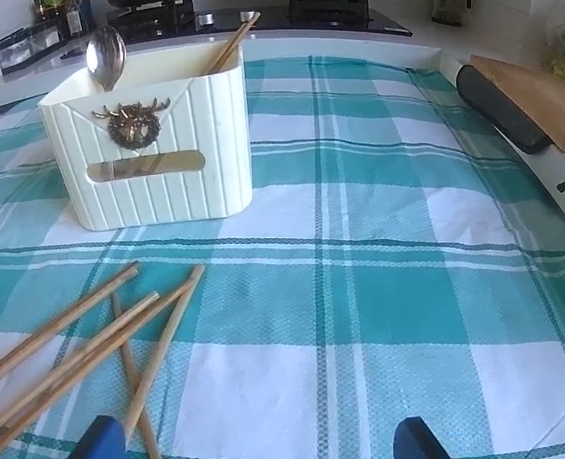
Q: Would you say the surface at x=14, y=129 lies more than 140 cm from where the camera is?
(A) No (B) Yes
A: (A) No
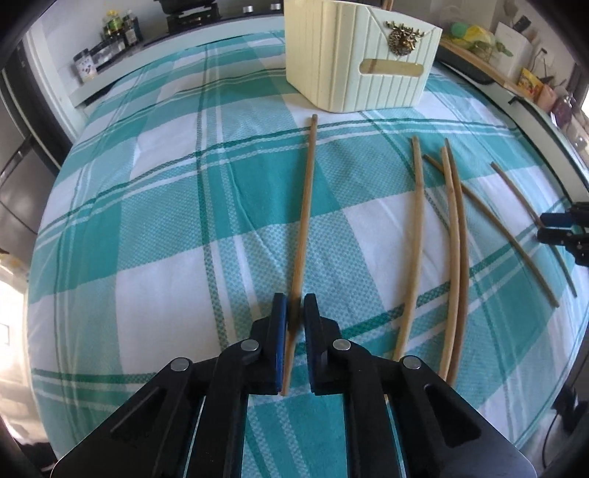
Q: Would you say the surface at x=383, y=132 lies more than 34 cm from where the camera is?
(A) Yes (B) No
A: (B) No
